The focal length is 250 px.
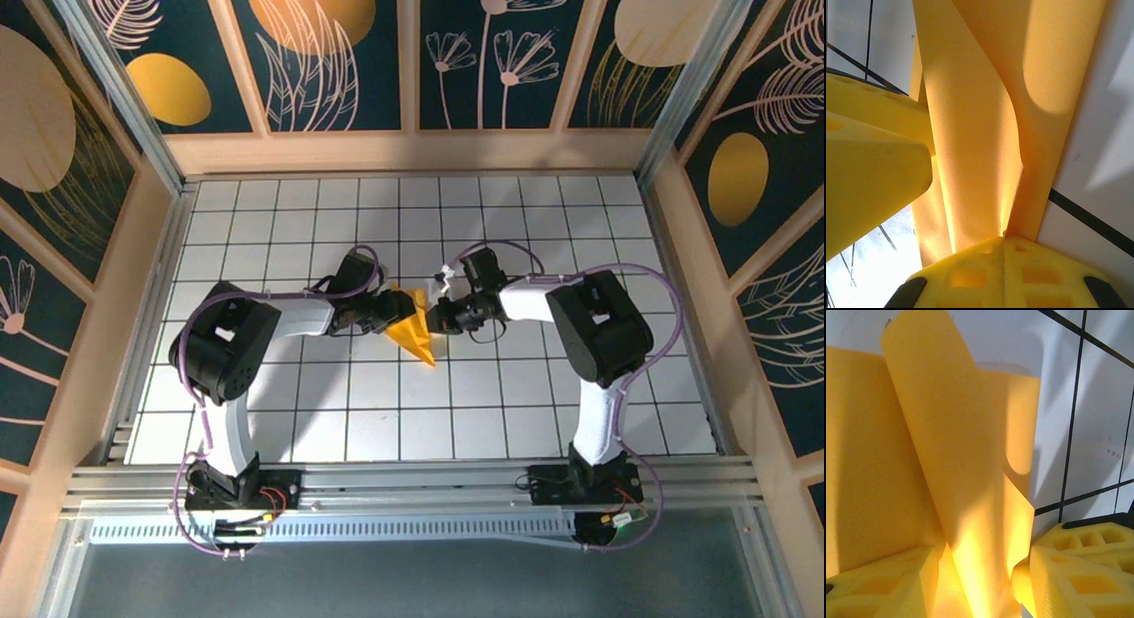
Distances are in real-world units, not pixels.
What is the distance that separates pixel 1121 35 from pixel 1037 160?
0.040m

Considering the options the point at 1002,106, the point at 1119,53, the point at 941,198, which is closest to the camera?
the point at 1119,53

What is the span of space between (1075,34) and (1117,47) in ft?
0.038

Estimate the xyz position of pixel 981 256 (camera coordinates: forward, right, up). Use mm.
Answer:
(75, 0, -30)

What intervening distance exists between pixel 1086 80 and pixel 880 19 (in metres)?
0.140

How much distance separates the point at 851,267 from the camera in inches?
10.03

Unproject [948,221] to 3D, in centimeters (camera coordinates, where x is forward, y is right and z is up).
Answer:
(10.4, -1.2, -2.7)

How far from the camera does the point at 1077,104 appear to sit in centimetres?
7.1

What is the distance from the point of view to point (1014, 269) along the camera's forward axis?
66mm

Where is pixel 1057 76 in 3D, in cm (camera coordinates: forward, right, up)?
(7.1, 2.2, 2.2)

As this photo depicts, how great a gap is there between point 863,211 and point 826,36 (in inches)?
9.44

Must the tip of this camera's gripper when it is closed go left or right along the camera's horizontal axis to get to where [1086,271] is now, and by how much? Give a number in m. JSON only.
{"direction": "right", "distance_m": 0.019}

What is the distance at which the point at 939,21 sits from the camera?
87mm

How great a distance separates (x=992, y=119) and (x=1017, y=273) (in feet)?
0.154

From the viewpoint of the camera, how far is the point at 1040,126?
0.251ft

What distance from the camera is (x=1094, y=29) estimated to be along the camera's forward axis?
0.064 metres

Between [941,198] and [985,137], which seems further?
[941,198]

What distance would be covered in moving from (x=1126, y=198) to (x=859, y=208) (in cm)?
6.9

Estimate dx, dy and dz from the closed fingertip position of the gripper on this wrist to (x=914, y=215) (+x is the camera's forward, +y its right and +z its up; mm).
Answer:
(48, -44, 2)

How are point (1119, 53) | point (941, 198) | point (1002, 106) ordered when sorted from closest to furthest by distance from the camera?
1. point (1119, 53)
2. point (1002, 106)
3. point (941, 198)

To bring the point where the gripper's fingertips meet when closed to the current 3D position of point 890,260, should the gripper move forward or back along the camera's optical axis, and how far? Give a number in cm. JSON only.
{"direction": "forward", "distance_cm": 8.8}

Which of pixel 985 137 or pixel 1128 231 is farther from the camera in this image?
pixel 985 137

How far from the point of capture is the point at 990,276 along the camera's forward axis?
64mm

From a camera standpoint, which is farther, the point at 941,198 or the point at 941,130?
the point at 941,198

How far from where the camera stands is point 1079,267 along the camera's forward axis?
6.5 centimetres

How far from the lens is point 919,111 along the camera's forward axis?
0.374ft

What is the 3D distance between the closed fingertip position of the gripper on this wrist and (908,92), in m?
0.096
